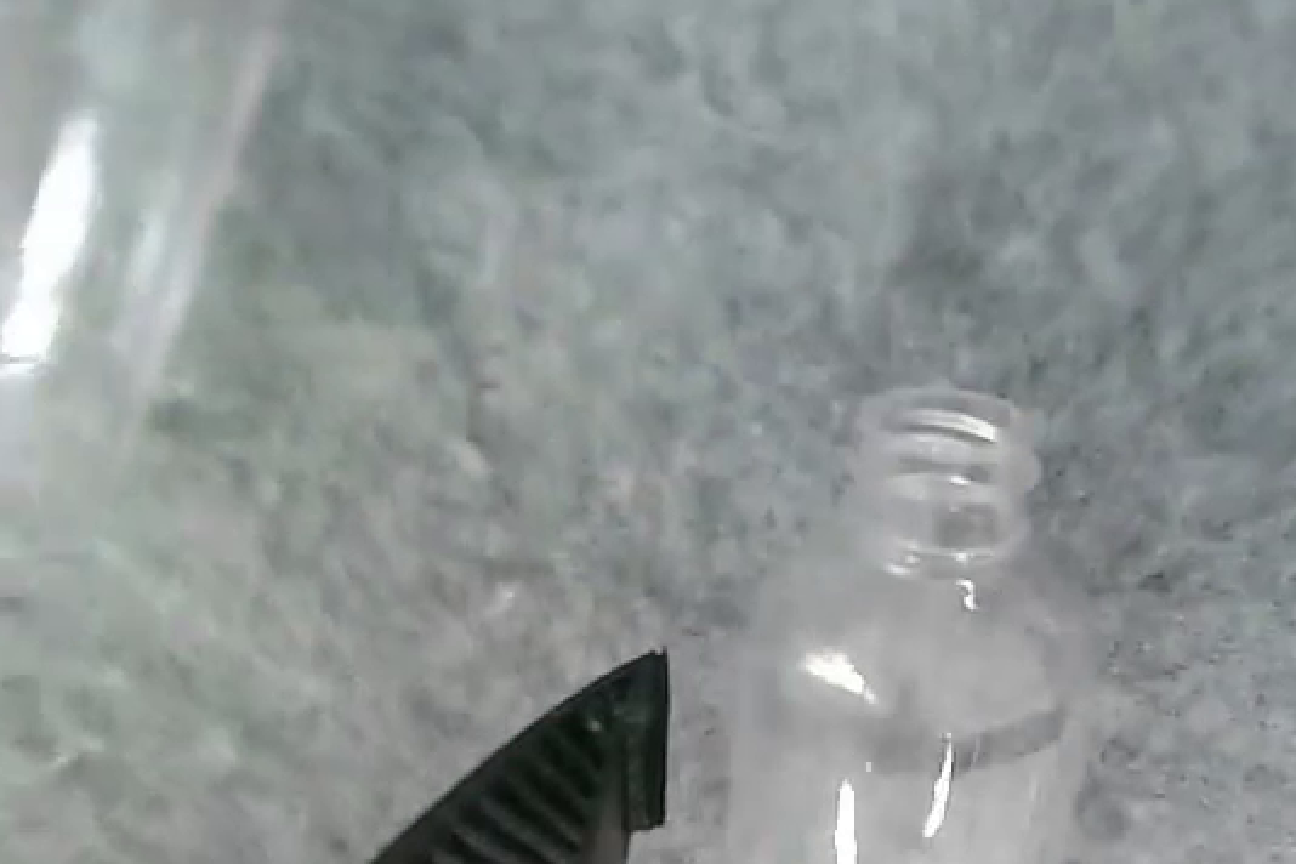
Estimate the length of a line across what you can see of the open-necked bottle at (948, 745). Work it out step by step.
Actual size: about 4.9 cm
Edges: (734, 739), (1083, 749)
Size in pixels = sqrt((1083 - 734)^2 + (749 - 739)^2) = 349 px
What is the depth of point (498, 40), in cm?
11.6
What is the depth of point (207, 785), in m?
0.165
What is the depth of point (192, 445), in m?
0.140
